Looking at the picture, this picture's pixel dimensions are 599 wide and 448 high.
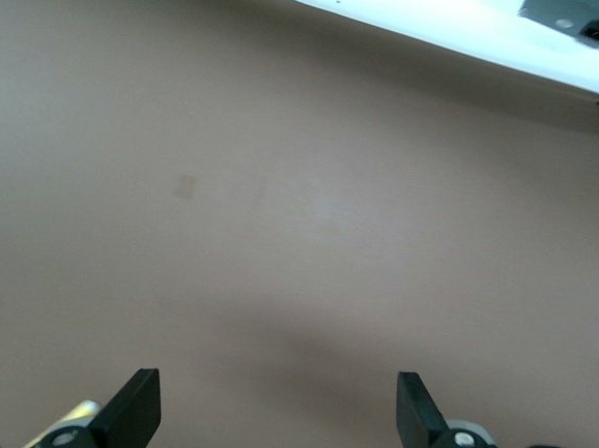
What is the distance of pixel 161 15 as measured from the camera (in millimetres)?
544

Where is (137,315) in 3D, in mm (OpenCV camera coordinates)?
(-208, 117, 514)

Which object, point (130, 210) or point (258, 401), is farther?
point (130, 210)

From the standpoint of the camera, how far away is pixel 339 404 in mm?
484

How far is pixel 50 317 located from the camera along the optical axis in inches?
20.64

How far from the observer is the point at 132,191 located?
20.79 inches

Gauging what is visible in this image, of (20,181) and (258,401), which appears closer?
(258,401)

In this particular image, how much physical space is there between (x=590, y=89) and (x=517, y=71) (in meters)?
0.091

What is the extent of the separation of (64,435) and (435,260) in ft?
1.467

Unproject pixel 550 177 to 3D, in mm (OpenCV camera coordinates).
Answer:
(308, -57, 484)

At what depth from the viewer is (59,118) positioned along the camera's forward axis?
21.45 inches

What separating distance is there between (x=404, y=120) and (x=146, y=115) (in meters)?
0.337

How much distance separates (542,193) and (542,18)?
217 millimetres

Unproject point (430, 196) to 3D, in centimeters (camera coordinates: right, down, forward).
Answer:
(16.2, -3.5, 49.5)

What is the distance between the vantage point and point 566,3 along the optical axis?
1.491 feet

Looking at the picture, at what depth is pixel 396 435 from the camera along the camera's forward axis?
476 millimetres

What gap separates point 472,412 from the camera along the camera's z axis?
18.52 inches

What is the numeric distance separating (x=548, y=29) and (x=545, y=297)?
1.110 ft

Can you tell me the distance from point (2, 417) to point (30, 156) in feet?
1.127

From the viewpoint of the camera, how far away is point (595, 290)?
0.469 metres

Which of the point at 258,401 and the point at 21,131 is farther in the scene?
the point at 21,131
